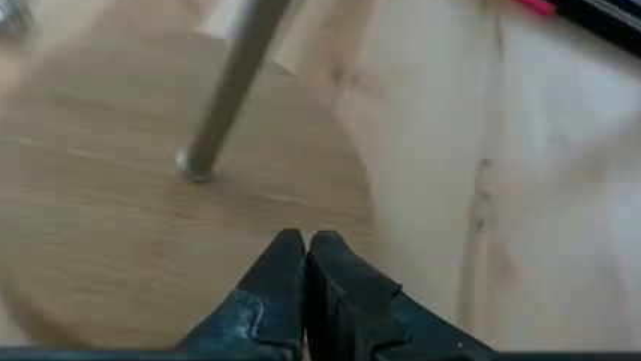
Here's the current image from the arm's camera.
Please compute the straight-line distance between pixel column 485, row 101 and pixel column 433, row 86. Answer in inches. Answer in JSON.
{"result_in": 1.6}

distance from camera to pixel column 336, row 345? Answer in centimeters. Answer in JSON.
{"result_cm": 7.6}

